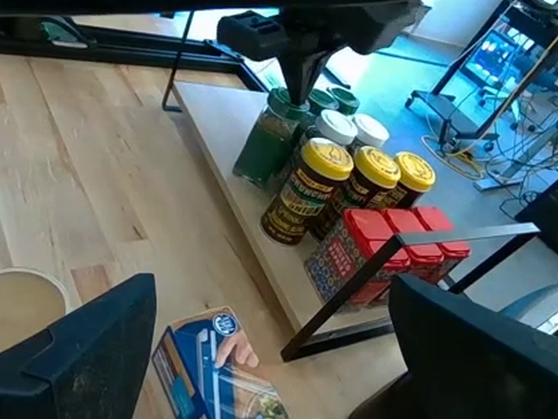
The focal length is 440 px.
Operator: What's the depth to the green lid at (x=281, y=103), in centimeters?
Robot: ~45.7 centimeters
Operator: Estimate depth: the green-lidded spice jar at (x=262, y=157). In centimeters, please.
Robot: ~49.8 centimeters
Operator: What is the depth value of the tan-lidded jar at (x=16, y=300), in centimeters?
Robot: ~24.4 centimeters
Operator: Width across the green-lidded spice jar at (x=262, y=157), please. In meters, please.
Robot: ~0.046 meters
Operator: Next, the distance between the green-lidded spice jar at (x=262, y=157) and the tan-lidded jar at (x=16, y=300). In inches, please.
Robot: ~12.6 inches
